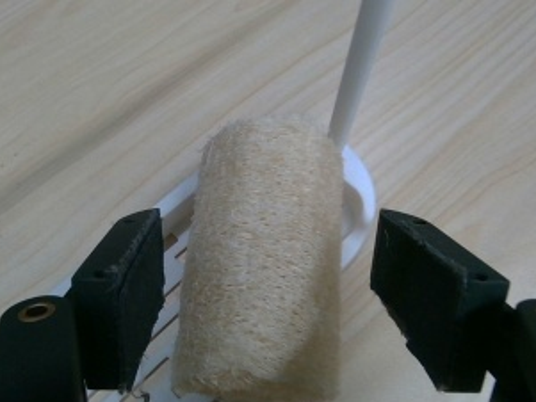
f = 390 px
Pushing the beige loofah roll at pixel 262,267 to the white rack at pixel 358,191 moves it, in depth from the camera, farther
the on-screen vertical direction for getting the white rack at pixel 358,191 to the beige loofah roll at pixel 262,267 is down
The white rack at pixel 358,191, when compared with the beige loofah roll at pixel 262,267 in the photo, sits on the right.
